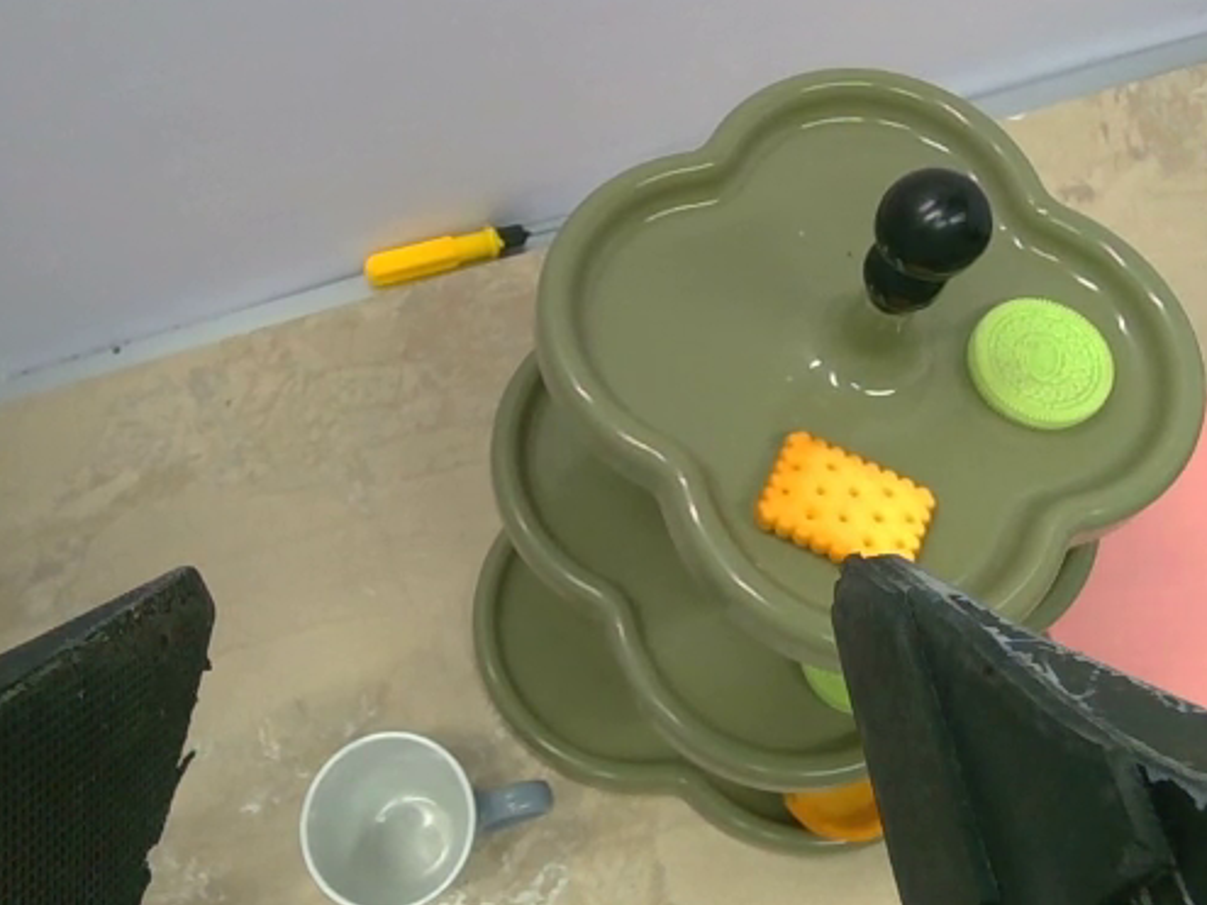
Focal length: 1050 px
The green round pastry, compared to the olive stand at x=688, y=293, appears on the right side in the image.
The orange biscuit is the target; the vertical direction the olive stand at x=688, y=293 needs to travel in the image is down.
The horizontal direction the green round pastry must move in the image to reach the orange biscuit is left.
